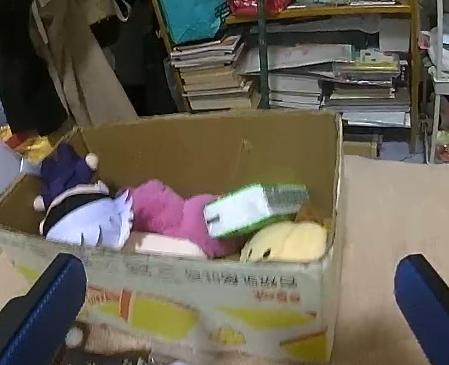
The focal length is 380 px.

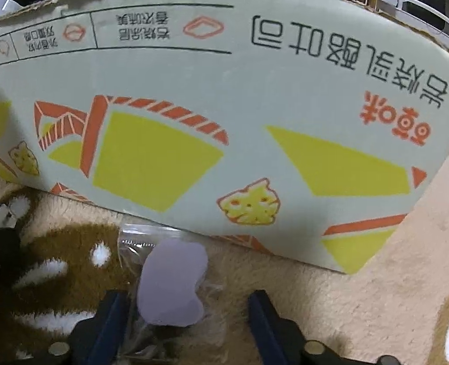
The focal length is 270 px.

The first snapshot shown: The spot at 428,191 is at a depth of 12.8 in.
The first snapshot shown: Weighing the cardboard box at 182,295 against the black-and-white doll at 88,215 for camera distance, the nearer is the cardboard box.
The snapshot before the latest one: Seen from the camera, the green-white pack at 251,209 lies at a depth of 9.9 in.
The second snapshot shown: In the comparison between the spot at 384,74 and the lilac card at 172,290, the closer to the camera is the spot at 384,74.
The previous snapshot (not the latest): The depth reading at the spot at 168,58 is 42.1 in.
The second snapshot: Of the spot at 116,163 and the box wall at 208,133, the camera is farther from the spot at 116,163.
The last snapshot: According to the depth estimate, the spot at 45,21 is 2.5 in from the camera.
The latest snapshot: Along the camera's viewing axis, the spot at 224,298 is 4.5 in out.
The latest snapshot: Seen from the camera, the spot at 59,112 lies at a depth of 3.7 in.
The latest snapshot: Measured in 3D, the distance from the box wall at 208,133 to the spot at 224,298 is 2.9 in.
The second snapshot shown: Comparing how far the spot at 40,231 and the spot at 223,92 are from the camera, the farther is the spot at 40,231.
